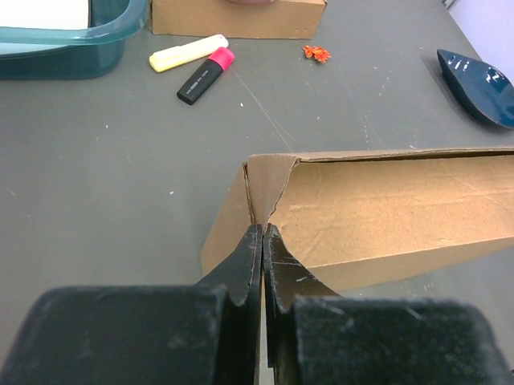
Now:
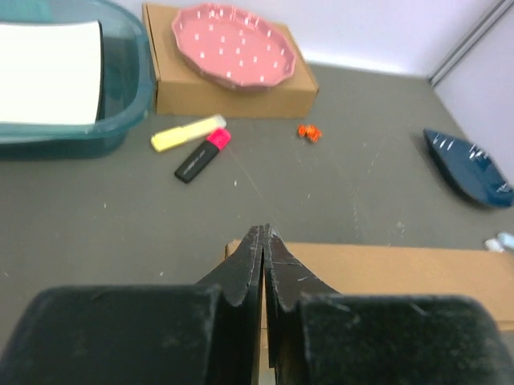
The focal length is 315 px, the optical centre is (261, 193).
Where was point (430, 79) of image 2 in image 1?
[443, 0]
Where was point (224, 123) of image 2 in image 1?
[226, 43]
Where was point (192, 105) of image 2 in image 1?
[190, 22]
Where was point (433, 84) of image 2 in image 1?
[447, 5]
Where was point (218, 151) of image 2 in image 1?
[222, 71]
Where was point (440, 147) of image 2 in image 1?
[455, 68]
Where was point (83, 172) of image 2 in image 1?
[80, 93]
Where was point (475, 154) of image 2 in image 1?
[492, 75]
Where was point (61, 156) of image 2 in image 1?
[55, 75]
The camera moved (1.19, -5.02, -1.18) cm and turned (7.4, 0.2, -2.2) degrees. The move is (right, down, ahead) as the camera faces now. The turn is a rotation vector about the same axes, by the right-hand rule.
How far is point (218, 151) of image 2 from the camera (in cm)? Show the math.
Same point in image 1: (222, 71)
Lens distortion: small
Without the rotation = (222, 71) rotated by (-7.4, -0.2, 2.2) degrees = (226, 114)
Shift in y = 114 - 151 = -37 px
Pixels from centre = 114 - 193 = -79 px
Depth = (focal length * move down - pixels from centre * move ahead) / shift = (315 * (-5.02) - (-79) * (-1.18)) / (-37) = (-1581.3 - 93.22) / (-37) = -1674.52 / (-37) = 45.3 cm
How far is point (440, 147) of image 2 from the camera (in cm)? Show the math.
Same point in image 1: (455, 68)
Lens distortion: small
Without the rotation = (455, 68) rotated by (-7.4, -0.2, 2.2) degrees = (450, 120)
Shift in y = 120 - 147 = -27 px
Pixels from centre = 120 - 193 = -73 px
Depth = (focal length * move down - pixels from centre * move ahead) / shift = (315 * (-5.02) - (-73) * (-1.18)) / (-27) = (-1581.3 - 86.14) / (-27) = -1667.44 / (-27) = 61.8 cm
